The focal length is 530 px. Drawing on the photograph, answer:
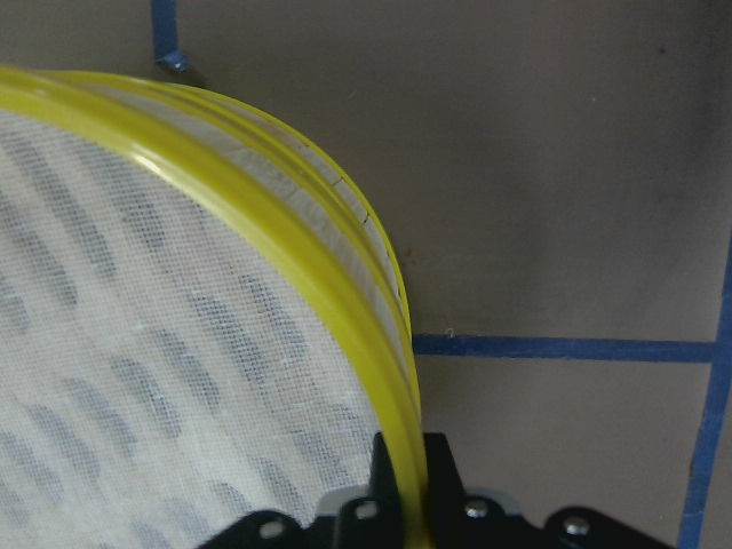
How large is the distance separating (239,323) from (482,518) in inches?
3.25

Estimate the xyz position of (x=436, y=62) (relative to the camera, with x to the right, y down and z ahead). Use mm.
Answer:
(27, -85, 214)

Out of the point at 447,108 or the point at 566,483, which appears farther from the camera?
the point at 566,483

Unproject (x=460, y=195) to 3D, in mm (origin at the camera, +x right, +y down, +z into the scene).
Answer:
(39, -34, 226)

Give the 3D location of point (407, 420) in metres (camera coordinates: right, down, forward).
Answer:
(0.009, 0.033, 0.122)

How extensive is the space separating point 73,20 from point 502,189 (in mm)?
191

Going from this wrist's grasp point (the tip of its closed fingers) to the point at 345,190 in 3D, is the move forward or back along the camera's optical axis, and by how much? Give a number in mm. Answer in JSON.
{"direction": "forward", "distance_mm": 19}

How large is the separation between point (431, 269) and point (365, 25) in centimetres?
10.4

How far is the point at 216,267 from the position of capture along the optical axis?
0.15m

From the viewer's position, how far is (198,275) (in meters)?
0.15

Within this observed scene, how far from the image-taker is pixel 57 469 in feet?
0.57

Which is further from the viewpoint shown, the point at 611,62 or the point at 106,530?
the point at 611,62

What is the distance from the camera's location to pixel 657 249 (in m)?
0.23

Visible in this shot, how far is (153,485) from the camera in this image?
0.17 m

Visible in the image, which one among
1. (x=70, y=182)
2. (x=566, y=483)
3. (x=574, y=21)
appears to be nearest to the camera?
(x=70, y=182)

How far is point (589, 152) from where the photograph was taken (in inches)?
8.64

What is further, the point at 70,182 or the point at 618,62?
the point at 618,62

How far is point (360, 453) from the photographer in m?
0.16

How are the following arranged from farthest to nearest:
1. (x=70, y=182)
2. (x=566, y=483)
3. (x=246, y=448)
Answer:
(x=566, y=483)
(x=246, y=448)
(x=70, y=182)

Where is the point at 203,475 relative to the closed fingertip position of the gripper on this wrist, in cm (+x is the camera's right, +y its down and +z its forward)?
(-6.5, 0.7, 1.2)

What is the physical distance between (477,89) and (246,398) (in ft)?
0.49

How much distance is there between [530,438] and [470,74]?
16.7 centimetres

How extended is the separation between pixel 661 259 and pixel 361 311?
0.17 meters

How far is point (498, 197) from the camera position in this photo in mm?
226

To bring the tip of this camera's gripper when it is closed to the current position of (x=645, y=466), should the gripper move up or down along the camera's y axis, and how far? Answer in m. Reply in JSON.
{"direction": "down", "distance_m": 0.034}

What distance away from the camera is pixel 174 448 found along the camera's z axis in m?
0.17

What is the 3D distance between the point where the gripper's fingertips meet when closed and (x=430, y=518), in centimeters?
4.0
